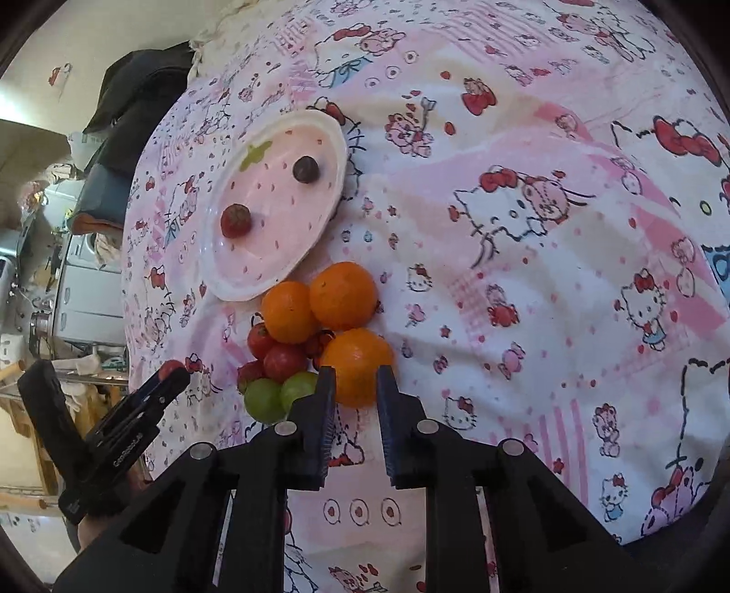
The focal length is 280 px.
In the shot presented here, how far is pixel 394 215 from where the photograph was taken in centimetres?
17.1

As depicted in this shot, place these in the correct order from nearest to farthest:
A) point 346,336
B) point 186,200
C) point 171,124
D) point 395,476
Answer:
point 395,476
point 346,336
point 186,200
point 171,124

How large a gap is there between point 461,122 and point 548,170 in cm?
7.5

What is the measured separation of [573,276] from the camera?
0.337ft

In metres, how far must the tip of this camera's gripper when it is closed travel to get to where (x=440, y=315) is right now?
0.057

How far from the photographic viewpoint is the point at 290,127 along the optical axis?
0.245m

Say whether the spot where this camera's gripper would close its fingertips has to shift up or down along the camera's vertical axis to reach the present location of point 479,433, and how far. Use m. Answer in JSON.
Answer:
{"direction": "down", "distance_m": 0.027}

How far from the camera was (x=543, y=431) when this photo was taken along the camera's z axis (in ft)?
0.336

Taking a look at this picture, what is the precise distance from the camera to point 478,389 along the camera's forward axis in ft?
0.410

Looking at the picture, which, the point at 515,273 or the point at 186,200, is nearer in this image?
the point at 515,273

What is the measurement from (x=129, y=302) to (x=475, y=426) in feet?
1.782

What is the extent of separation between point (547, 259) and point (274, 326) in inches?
6.62

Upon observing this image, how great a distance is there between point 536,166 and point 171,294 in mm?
419

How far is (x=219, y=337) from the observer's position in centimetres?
26.0

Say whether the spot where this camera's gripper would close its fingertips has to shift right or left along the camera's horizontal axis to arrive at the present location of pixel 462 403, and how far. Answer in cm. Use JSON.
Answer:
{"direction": "right", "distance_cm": 5.3}

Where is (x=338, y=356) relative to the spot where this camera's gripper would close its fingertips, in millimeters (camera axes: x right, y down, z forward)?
(-8, -11, 3)

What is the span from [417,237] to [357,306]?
5.4 cm

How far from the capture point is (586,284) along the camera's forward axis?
99mm

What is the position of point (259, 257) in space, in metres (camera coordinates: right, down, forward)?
(-0.091, -0.045, 0.259)

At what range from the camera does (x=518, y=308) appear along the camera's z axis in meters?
0.118

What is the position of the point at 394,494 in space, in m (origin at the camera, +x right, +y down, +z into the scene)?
(0.023, 0.106, 0.129)

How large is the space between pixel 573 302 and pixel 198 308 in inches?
13.31

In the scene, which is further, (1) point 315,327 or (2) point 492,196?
(1) point 315,327

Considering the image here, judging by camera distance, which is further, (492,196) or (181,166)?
(181,166)

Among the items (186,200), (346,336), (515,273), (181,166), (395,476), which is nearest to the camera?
(395,476)

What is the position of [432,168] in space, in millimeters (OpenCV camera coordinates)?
(51, -87, 162)

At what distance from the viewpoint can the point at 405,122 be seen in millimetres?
181
